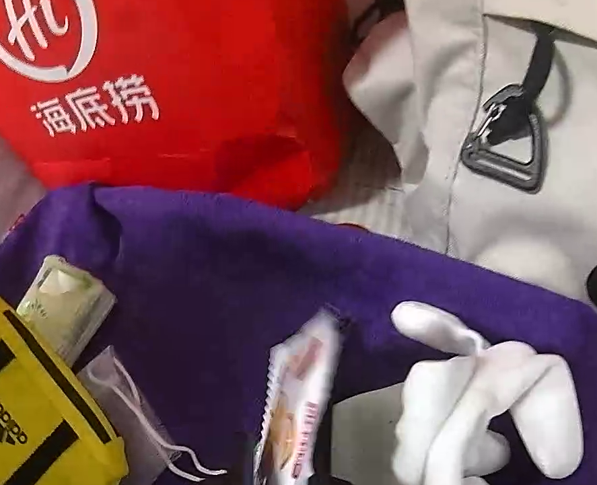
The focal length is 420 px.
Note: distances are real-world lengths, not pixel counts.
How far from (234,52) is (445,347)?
14.2 centimetres

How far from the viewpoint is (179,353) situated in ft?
0.624

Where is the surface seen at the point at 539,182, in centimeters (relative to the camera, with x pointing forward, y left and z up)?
(13.4, -8.8, 2.7)

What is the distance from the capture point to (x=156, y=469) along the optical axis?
150 mm

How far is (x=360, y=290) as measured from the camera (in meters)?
0.182

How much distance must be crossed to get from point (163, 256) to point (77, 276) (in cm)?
5.1

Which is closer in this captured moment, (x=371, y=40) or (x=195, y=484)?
(x=195, y=484)

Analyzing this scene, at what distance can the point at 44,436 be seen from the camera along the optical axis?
0.445ft

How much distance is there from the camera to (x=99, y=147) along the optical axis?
0.223 metres

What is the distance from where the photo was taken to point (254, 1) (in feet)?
0.460

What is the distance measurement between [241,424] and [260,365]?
29mm

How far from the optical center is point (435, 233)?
0.177 m

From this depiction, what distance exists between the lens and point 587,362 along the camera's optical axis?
12.4 centimetres

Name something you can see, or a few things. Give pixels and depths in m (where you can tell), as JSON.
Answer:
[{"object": "white glove", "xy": [474, 414], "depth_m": 0.094}, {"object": "fruit-print packet", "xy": [299, 414]}, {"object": "small drawstring sachet", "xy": [130, 400], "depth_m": 0.167}]

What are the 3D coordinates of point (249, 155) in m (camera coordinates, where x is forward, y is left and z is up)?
(0.204, 0.024, 0.044)

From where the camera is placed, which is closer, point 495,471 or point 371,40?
point 495,471

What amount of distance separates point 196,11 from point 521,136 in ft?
0.429

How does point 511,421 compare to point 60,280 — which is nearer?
point 511,421
